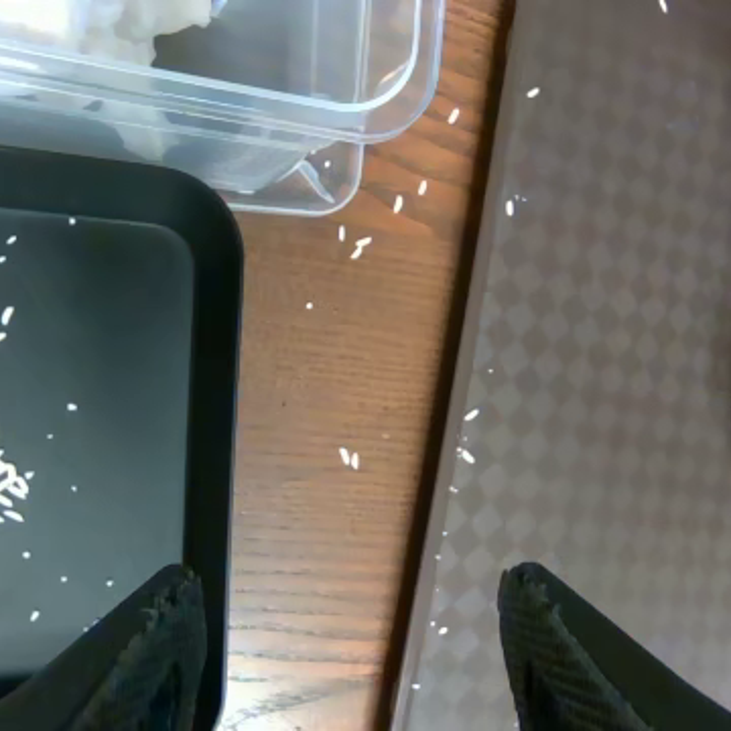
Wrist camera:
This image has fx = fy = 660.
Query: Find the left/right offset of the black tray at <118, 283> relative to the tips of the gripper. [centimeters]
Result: Left 7.7 centimeters
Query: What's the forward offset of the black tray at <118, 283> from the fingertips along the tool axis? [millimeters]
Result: ~144 millimeters
